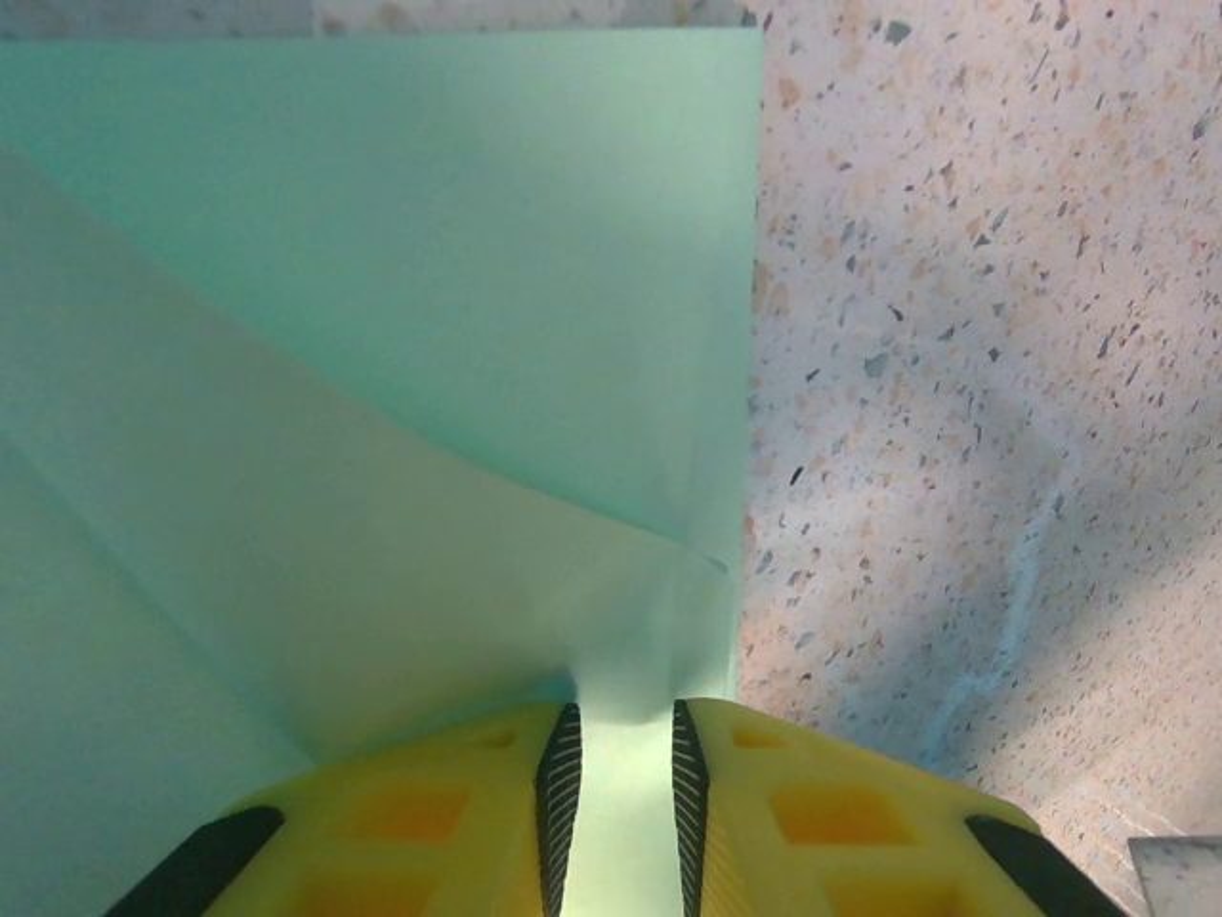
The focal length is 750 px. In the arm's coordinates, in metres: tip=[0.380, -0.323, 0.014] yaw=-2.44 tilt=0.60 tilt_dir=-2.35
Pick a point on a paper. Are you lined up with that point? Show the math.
Paper: at (337, 285)
Where the gripper would land if it went straight down: (608, 716)
Gap right in the image ≈ -0.025 m
Gap up in the image ≈ 0.058 m
Image right, in the arm's axes = (cos(yaw), sin(yaw)) = (cos(-2.44), sin(-2.44)) = (-0.764, -0.645)
Image up, in the arm's axes = (-sin(yaw), cos(yaw)) = (0.645, -0.764)
Move = gap right · image right + gap up · image up = -0.025 · (-0.764, -0.645) + 0.058 · (0.645, -0.764) = (0.057, -0.028) m
Target = tip + move = (0.380, -0.323) + (0.057, -0.028) = (0.437, -0.351) m
Distance to move = √(0.057² + (-0.028)²) = 0.064 m
Lined up (within 0.02 m)? 0.064 ≥ 0.02, so no
